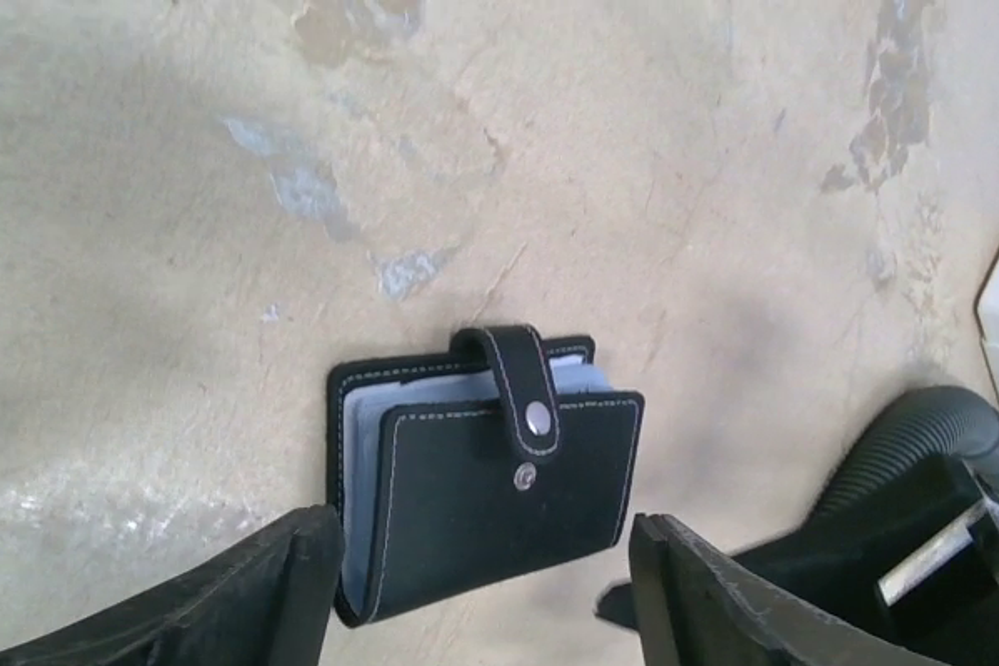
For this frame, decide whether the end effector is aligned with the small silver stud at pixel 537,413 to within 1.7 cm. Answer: Nope
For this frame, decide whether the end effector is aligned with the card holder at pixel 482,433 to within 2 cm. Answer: Nope
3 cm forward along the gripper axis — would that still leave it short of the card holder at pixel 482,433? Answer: Yep
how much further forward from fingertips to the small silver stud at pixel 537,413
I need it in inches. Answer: The small silver stud at pixel 537,413: 2.3 in.
